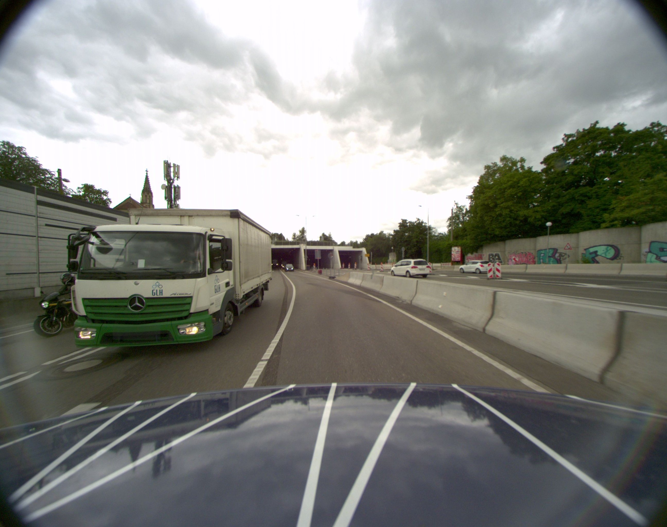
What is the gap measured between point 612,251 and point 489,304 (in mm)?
27506

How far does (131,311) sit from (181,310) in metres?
0.82

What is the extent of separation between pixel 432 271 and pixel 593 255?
1710 centimetres

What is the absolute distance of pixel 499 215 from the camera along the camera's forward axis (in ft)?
107

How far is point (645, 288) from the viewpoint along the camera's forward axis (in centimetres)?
1073

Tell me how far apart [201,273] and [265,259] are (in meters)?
4.73

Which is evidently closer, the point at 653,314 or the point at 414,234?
the point at 653,314

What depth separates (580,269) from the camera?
1922 cm

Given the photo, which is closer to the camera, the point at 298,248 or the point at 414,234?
the point at 414,234

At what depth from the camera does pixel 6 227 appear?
8.43m

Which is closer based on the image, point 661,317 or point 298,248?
point 661,317

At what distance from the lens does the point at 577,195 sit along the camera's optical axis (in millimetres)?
26125

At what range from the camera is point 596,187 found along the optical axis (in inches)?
963

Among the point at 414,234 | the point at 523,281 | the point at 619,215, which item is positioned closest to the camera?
the point at 523,281

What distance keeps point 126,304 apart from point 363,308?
6.65 m

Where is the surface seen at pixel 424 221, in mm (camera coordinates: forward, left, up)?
(54171, -20715, 10339)

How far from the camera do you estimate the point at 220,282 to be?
5132 mm

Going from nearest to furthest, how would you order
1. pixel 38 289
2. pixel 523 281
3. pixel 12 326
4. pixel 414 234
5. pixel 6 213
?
pixel 12 326
pixel 6 213
pixel 38 289
pixel 523 281
pixel 414 234

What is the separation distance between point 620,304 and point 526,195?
29352 mm

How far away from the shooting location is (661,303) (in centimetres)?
750

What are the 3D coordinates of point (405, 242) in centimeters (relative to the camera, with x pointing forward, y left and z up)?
(5277, -1589, 522)

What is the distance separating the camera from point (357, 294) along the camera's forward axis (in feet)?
40.9

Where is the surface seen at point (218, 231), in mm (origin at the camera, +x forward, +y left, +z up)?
(5866, 2912, 851)
